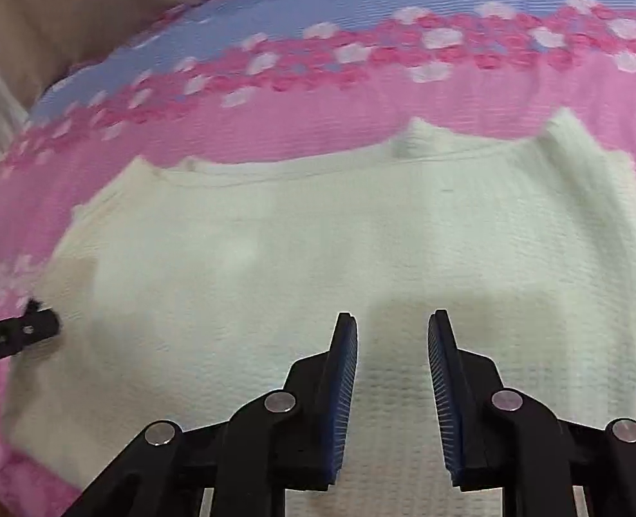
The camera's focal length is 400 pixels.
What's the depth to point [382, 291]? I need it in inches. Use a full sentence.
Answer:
Looking through the camera, point [382, 291] is about 7.5 in away.
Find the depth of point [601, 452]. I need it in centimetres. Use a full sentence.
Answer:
Seen from the camera, point [601, 452] lies at a depth of 5.8 cm.
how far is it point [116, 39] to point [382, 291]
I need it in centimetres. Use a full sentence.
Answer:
distance from point [116, 39] to point [382, 291] is roughly 81.8 cm
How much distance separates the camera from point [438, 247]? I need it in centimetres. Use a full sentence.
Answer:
From the viewpoint of this photo, point [438, 247] is 19.3 cm away.
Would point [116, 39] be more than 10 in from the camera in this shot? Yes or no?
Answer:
yes
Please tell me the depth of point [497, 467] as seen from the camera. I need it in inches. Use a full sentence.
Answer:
Looking through the camera, point [497, 467] is about 2.5 in away.
